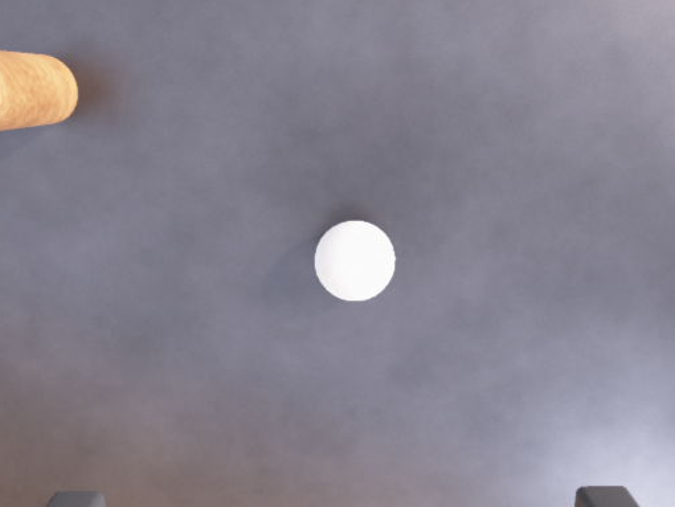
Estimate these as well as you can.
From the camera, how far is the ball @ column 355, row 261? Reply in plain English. I'd estimate 28.8 centimetres.
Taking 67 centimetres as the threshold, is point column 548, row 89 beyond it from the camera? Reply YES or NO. NO
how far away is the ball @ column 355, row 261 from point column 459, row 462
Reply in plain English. 15.2 centimetres
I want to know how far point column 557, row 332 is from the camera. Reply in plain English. Estimated at 33.7 centimetres.
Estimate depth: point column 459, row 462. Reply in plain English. It's about 35.9 centimetres away.
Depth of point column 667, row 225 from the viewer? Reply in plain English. 32.0 centimetres.
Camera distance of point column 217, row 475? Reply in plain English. I'd estimate 36.6 centimetres.
